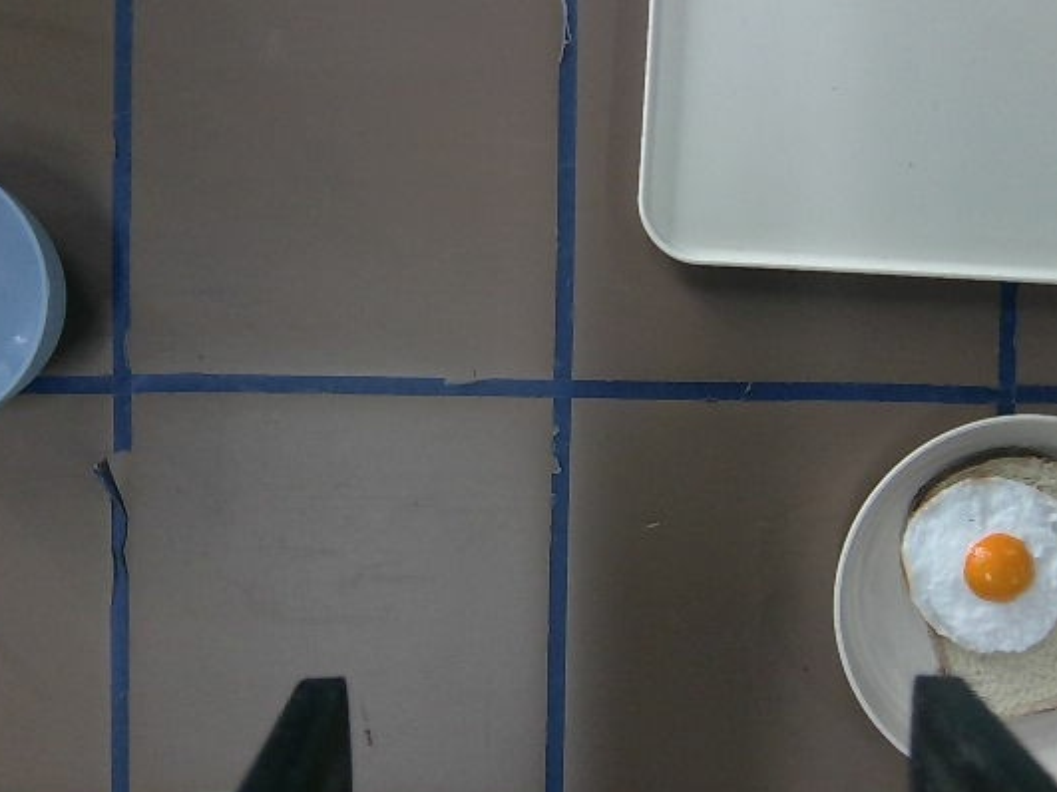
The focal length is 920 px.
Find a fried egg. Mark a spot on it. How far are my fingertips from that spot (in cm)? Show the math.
Where the fingertips would meet: at (622, 700), depth: about 16.0 cm
Fried egg: at (990, 546), depth: about 47.3 cm
Ahead = object depth - fingertip depth = 47.3 - 16.0 = 31.3 cm
Right of the fingertips: about 21.3 cm
Down from the fingertips: about 3.3 cm
Straight-line distance = sqrt(ahead^2 + right^2 + down^2) = sqrt(31.3^2 + 21.3^2 + 3.3^2) = 38.0 cm
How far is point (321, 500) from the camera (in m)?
0.506
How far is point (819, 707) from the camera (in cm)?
50.6
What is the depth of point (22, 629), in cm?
50.9
